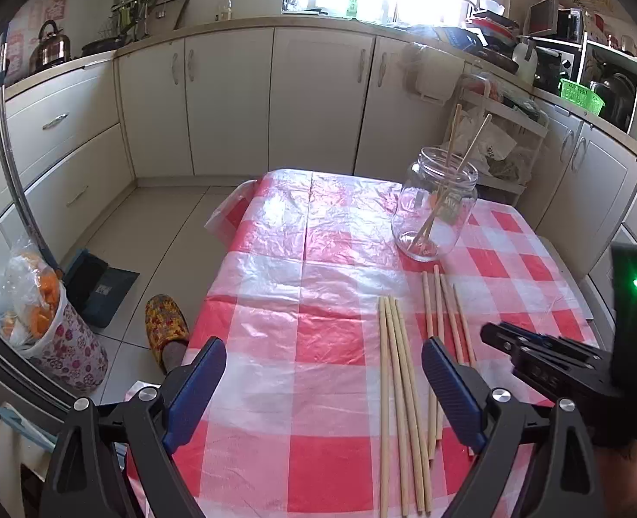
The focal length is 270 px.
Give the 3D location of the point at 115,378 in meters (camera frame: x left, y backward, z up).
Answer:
(0.550, -0.505, -0.316)

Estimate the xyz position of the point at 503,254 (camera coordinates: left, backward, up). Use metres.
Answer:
(-0.277, -0.329, 0.009)

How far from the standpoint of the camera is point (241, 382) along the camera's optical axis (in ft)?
0.567

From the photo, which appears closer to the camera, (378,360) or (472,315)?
(378,360)

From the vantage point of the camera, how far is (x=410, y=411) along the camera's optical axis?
167mm

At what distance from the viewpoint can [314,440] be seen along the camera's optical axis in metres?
0.149

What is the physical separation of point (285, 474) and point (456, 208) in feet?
0.902

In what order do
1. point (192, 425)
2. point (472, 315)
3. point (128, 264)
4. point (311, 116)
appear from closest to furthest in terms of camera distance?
point (192, 425) < point (472, 315) < point (128, 264) < point (311, 116)

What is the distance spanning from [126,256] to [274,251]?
88.3cm

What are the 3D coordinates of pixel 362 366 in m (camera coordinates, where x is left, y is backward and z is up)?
(-0.035, -0.196, -0.085)

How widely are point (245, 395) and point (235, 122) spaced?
109.1cm

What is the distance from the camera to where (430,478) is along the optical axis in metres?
0.126

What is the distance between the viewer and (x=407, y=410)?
17.0 cm

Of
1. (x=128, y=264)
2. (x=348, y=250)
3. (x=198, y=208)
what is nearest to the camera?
(x=348, y=250)

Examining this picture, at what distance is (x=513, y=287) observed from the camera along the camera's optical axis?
0.281 m

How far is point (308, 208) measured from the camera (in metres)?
0.351

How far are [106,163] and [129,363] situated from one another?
0.915m

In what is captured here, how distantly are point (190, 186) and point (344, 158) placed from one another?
764mm

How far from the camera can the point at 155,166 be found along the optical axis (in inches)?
43.02

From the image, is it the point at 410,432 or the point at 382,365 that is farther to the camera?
the point at 382,365

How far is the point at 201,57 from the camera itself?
75.3 cm

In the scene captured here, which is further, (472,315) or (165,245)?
(165,245)

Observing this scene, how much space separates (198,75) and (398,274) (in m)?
1.097
